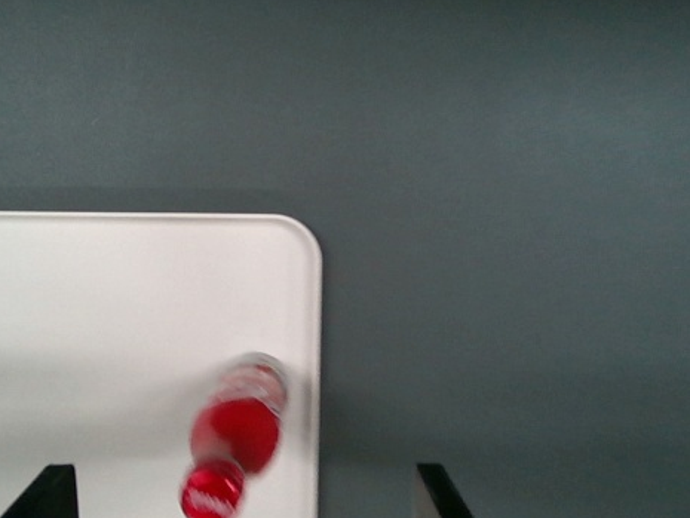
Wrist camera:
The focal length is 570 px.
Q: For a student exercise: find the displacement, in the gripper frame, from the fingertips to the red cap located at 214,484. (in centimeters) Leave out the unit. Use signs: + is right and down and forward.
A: -2.1, +6.5, +12.0
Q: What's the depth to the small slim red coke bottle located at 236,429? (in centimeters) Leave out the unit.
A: 32.0
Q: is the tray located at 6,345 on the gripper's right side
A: Nope.
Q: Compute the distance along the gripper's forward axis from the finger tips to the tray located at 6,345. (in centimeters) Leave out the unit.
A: 28.2
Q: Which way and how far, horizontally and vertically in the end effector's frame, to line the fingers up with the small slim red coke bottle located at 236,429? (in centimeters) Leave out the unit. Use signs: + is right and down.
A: -1.3, +5.2
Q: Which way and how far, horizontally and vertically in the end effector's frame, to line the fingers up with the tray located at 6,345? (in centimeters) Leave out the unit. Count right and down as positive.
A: -20.0, +3.5
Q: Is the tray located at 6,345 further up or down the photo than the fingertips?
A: Up.
